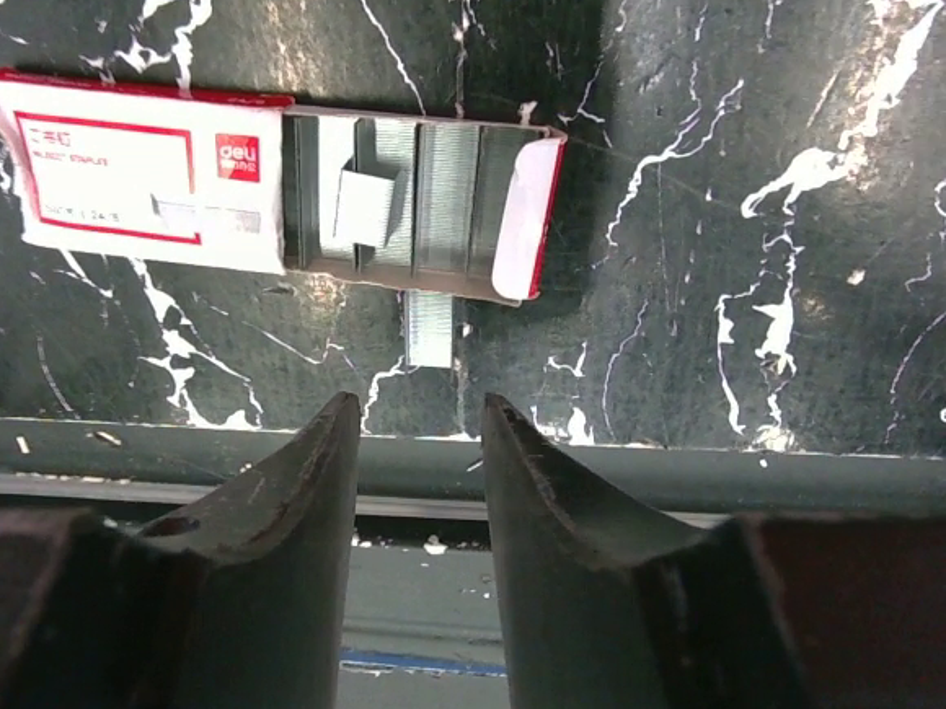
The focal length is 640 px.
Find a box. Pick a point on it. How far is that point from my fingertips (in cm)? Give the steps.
Where the fingertips would meet: pixel (422, 414), depth: about 14.9 cm
Box: pixel (216, 178), depth: about 14.2 cm
Ahead = object depth - fingertip depth = 14.2 - 14.9 = -0.7 cm
Right of the fingertips: about -4.6 cm
Down from the fingertips: about -5.4 cm
Total distance = sqrt(ahead^2 + right^2 + down^2) = sqrt((-0.7)^2 + (-4.6)^2 + (-5.4)^2) = 7.1 cm
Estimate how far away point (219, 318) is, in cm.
17.5
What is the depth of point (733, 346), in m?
0.16
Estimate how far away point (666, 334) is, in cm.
16.2
